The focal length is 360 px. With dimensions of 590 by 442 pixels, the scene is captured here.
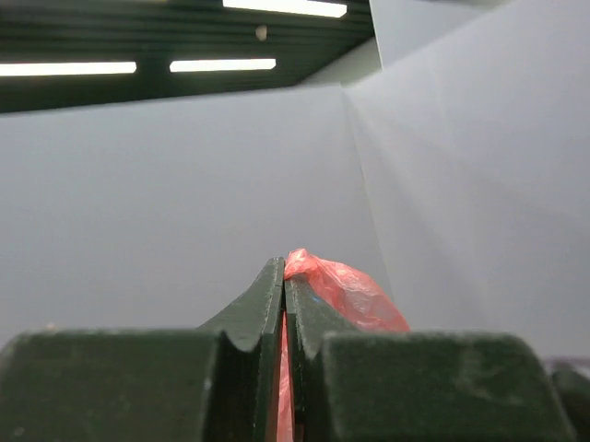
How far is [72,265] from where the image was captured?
653 millimetres

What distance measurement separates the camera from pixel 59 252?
25.44 inches

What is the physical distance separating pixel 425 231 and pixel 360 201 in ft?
0.583

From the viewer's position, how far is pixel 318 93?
2.892 feet

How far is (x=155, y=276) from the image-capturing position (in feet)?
2.337

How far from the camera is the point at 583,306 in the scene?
0.630 metres

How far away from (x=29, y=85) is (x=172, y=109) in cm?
308.8

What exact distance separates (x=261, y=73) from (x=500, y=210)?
360.2 cm

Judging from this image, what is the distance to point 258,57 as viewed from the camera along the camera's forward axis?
11.613ft

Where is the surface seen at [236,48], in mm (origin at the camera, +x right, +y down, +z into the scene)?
(-467, -1603, 3270)

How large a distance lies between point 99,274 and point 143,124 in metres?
0.303

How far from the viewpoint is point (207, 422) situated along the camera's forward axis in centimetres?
3.2

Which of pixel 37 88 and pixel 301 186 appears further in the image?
pixel 37 88

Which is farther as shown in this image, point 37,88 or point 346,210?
point 37,88

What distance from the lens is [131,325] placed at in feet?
2.254

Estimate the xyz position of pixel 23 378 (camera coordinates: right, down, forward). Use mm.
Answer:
(-23, 13, 31)

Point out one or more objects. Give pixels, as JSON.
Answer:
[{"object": "bag", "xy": [346, 295]}]

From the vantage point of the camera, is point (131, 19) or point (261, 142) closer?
point (261, 142)
